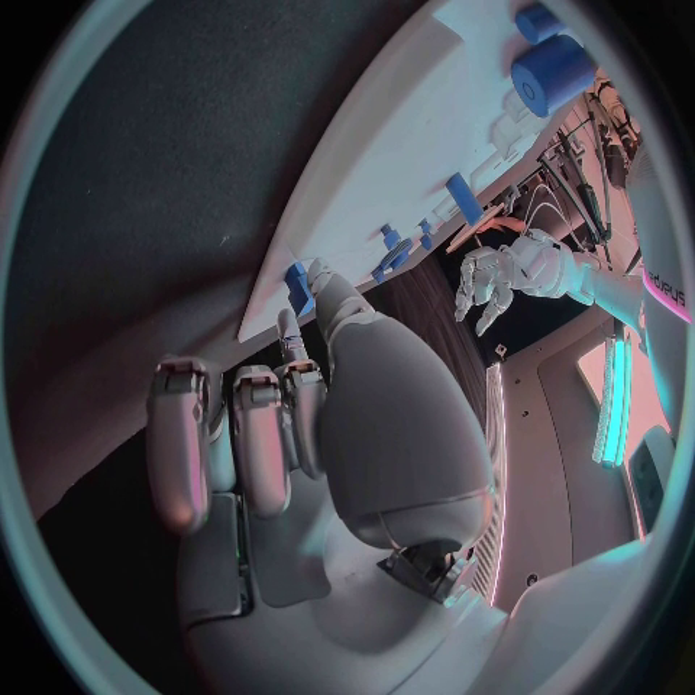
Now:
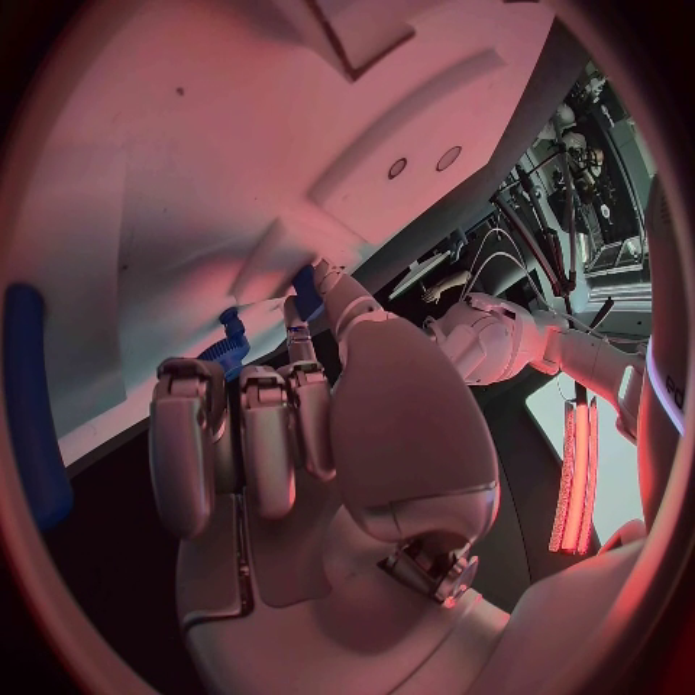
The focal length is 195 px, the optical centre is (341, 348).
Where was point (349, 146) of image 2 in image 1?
[479, 167]
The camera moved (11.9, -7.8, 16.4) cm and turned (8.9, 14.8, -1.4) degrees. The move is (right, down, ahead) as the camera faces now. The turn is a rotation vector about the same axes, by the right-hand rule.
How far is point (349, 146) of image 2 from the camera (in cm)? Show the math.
In image 1: (479, 167)
Lens distortion: too large to triangulate
Depth ≈ 6.3 cm
